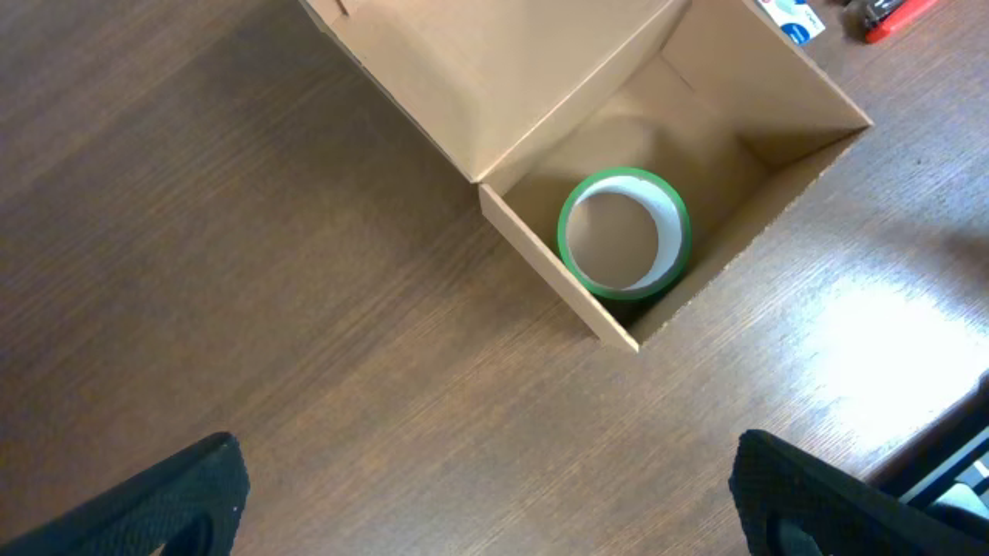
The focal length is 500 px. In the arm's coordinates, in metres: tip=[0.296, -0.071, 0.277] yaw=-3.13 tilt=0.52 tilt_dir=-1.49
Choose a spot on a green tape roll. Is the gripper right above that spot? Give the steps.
Green tape roll: pixel (629, 183)
Going straight down, the gripper lands at: (508, 347)
Error right in the picture ≈ 0.084 m
Error up in the picture ≈ 0.120 m
Picture right, in the arm's axes = (cos(yaw), sin(yaw)) = (cos(-3.13), sin(-3.13)) = (-1.000, -0.012)
Picture up, in the arm's axes = (-sin(yaw), cos(yaw)) = (0.012, -1.000)
Move = error right * picture right + error up * picture up = 0.084 * (-1.000, -0.012) + 0.120 * (0.012, -1.000) = (-0.083, -0.121) m
Target = tip + move = (0.296, -0.071) + (-0.083, -0.121) = (0.213, -0.192) m
Distance to move = sqrt((-0.083)^2 + (-0.121)^2) = 0.147 m
Lined up (within 0.02 m)? 0.147 >= 0.02, so no
